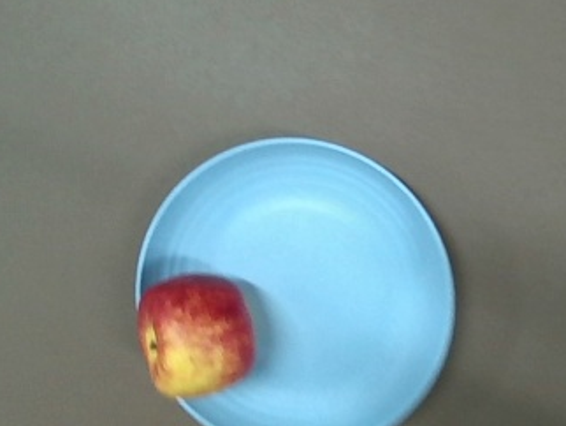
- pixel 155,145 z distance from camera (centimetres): 45.5
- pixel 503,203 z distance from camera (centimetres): 40.8
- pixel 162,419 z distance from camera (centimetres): 46.5
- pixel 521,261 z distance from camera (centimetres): 40.8
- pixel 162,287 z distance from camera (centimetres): 40.3
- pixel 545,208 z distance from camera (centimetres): 40.3
